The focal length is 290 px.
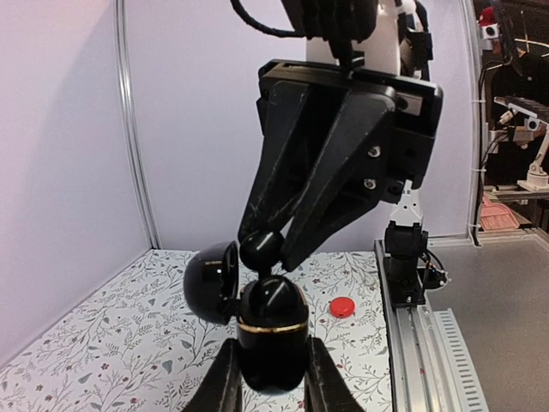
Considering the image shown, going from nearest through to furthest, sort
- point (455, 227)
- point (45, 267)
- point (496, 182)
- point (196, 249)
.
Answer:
point (45, 267)
point (455, 227)
point (196, 249)
point (496, 182)

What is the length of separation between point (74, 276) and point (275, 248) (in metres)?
0.751

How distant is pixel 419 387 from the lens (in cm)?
31.8

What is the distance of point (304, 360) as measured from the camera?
0.077 m

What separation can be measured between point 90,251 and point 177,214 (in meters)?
0.315

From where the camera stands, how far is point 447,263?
2.002 feet

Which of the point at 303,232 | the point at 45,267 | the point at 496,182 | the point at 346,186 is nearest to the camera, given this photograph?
the point at 303,232

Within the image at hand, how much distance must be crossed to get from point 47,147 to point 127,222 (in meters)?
0.369

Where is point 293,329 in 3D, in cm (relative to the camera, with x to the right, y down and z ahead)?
(0.6, 3.4, 7.3)

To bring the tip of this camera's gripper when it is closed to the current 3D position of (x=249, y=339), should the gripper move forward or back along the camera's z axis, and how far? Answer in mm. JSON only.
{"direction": "back", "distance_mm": 20}

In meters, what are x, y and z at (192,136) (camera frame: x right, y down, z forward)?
(-0.235, -0.196, 0.833)

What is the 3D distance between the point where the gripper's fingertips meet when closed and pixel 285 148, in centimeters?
7.9

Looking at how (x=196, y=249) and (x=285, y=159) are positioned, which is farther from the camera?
(x=196, y=249)

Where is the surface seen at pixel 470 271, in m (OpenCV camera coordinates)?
(0.460, 0.161, 0.559)

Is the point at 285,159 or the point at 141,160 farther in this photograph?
the point at 141,160

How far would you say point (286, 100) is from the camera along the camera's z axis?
0.129m

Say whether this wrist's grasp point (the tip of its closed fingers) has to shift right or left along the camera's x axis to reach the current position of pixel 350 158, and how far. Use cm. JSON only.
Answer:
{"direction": "right", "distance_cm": 3.0}

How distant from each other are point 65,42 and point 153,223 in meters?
0.654

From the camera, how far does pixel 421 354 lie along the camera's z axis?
1.237 ft

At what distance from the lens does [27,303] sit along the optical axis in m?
0.474

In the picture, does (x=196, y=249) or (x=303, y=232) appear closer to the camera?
(x=303, y=232)

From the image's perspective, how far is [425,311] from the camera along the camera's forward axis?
47.1cm

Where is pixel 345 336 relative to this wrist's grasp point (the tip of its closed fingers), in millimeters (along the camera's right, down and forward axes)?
(126, 178, 364)

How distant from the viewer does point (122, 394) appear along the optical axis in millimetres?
351

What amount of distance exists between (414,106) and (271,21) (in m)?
0.710

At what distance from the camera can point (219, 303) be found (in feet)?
0.294

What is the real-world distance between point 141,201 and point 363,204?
0.918 metres
